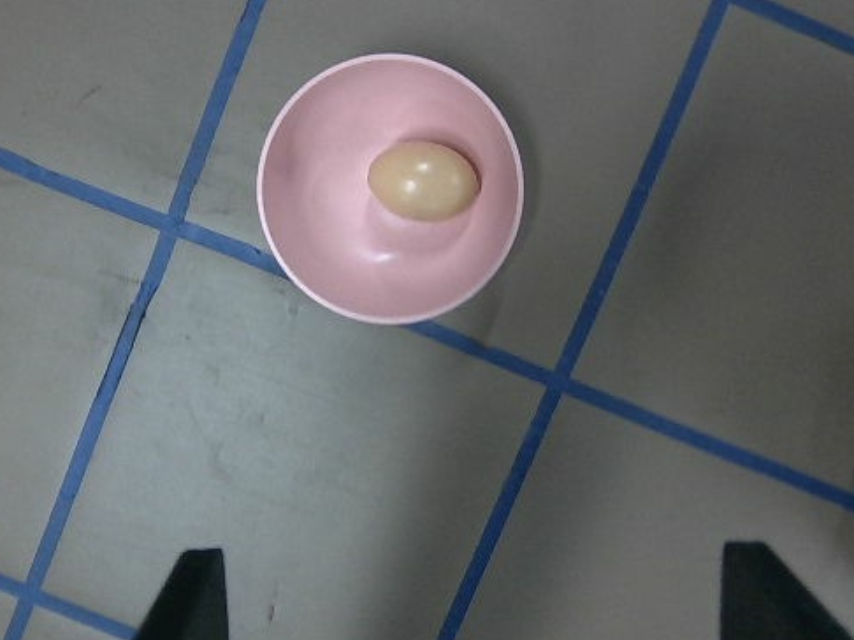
Input: Tell me if the egg is wider than 9 centimetres. Return JSON.
Output: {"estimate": false}
Input: What's the physical length of the egg, in cm? Return JSON.
Output: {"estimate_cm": 6.0}
